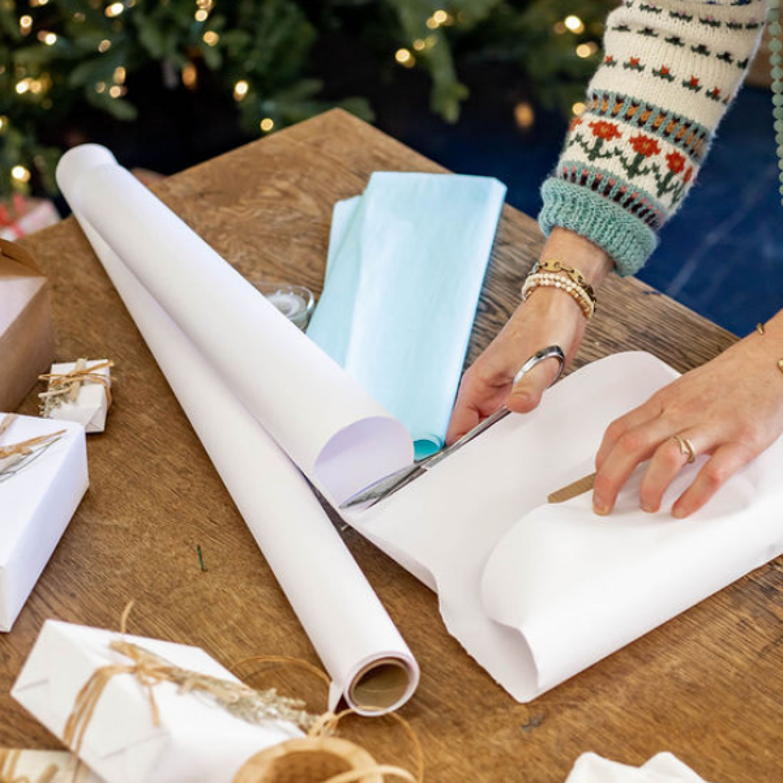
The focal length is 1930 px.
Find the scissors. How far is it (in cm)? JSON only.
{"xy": [443, 454], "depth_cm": 129.0}
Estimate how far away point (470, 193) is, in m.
1.577
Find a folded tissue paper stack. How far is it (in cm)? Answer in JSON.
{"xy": [409, 289], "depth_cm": 148.4}
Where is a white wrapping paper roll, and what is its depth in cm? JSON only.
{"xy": [256, 473], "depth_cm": 127.4}
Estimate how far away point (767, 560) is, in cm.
125.4
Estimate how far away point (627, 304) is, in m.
1.481
